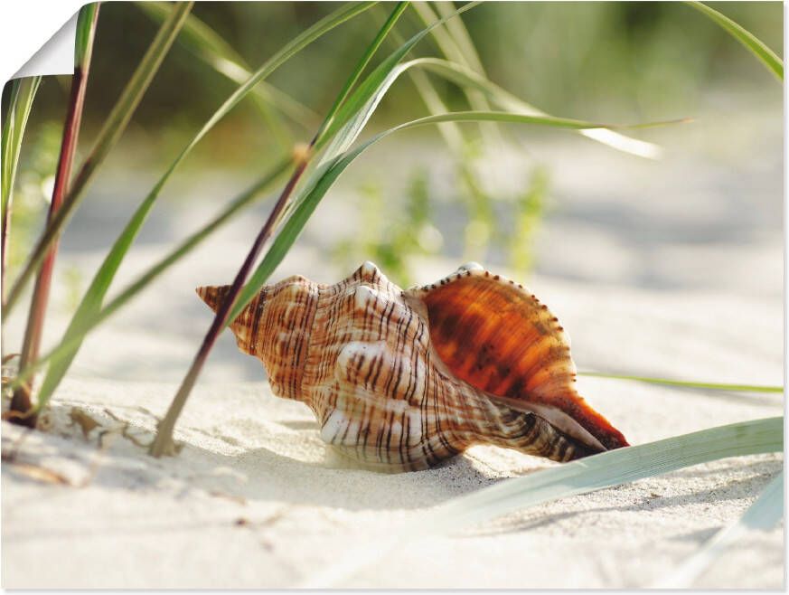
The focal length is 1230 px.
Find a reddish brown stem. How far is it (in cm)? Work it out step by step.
Location: (49, 259)
Opposite edges: (20, 421), (96, 13)
Size in pixels = √((96 - 20)² + (421 - 13)²) = 415 px
Real size ≈ 9.5 cm
Distance from the camera = focal length × real size / size in pixels = 1230 × 9.5 / 415 = 28.2 cm
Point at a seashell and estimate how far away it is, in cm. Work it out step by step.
Location: (421, 367)
Opposite edges: (197, 291), (624, 439)
Size in pixels = √((624 - 197)² + (439 - 291)²) = 452 px
Real size ≈ 11.6 cm
Distance from the camera = focal length × real size / size in pixels = 1230 × 11.6 / 452 = 31.6 cm
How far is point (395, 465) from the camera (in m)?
0.310
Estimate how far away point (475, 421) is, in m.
0.310
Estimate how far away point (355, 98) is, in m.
0.275
